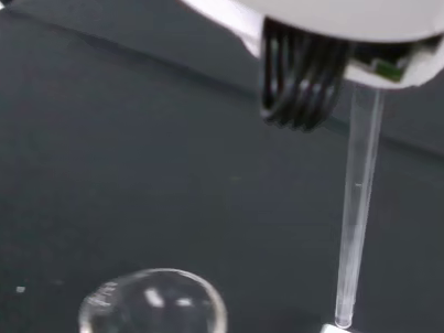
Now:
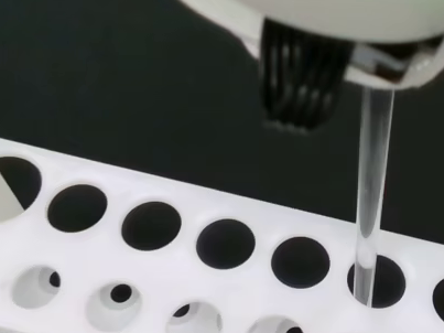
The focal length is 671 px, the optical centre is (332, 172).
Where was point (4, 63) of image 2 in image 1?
[282, 243]
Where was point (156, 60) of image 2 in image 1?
[397, 253]
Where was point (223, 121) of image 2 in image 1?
out of view
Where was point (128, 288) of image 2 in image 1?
out of view
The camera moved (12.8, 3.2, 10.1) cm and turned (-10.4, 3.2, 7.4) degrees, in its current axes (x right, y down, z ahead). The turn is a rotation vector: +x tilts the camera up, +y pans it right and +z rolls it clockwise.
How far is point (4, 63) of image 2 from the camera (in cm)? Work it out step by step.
Same point in image 1: (282, 243)
Lens distortion: too large to triangulate
Depth by eye ≈ 39.9 cm
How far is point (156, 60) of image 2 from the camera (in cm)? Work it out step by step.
Same point in image 1: (397, 253)
Lens distortion: small
With the camera's turn undone = (397, 253) rotated by (10.4, -3.2, -7.4) degrees = (361, 124)
Disparity in x = 361 − 156 = 205 px
Pixels from centre = 361 − 332 = 29 px
Depth = (focal length × move right − pixels from centre × move ahead) / disparity = (671 × 12.8 − 29 × 10.1) / 205 = (8588.8 − 292.9) / 205 = 8295.9 / 205 = 40.5 cm
